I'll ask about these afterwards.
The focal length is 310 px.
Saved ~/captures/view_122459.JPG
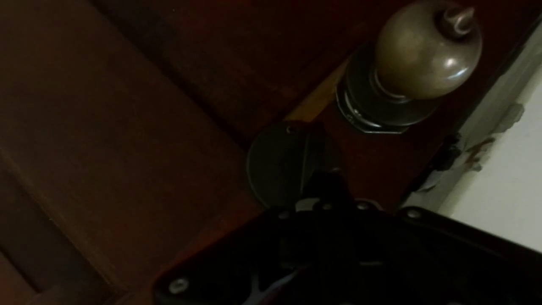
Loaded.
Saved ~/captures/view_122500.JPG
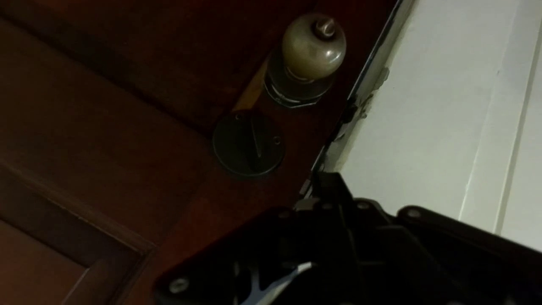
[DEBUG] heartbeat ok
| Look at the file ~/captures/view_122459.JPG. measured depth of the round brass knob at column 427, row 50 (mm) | 155 |
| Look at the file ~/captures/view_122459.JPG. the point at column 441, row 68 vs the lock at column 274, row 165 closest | point at column 441, row 68 |
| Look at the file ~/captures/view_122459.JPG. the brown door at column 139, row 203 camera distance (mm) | 176 |
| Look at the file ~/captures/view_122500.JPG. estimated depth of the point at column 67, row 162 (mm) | 242 |
